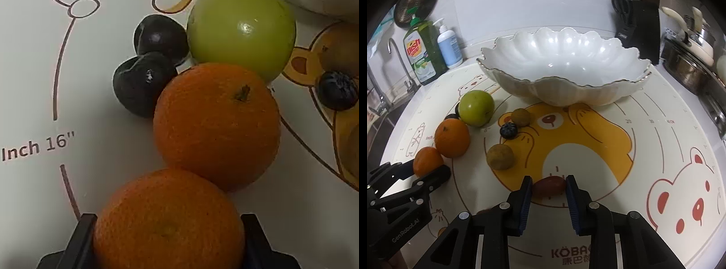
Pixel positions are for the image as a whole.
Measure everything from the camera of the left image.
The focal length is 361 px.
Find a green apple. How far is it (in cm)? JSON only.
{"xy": [241, 31], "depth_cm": 13.7}
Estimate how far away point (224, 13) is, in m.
0.139
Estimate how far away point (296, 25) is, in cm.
20.1
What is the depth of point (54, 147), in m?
0.150
